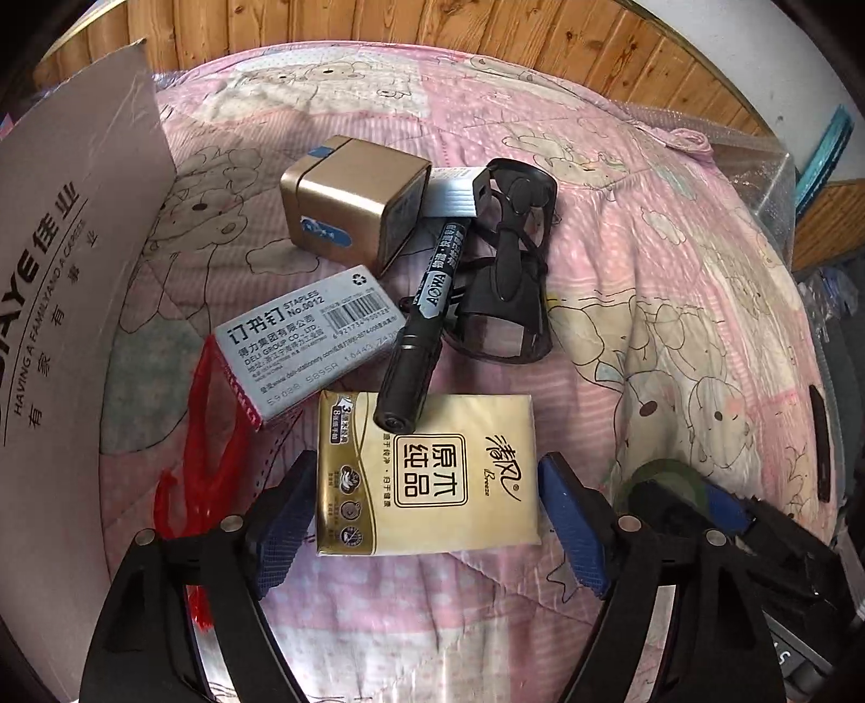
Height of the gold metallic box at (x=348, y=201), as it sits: 4.5cm.
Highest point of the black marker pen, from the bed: 3.0cm.
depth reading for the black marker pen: 10.9cm.
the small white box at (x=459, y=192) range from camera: 14.8cm.
